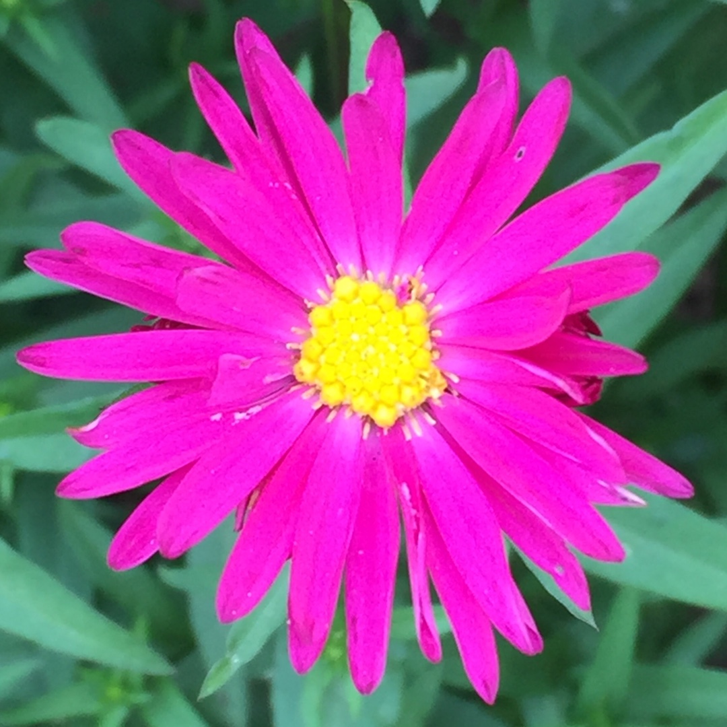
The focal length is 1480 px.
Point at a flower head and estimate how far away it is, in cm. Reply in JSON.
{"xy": [365, 361], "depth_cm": 9.0}
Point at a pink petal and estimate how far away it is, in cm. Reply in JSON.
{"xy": [139, 355], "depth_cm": 8.4}
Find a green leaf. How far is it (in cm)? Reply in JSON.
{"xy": [250, 635], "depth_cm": 9.5}
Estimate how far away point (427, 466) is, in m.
0.090
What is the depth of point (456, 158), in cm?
8.3
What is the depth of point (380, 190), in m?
0.087
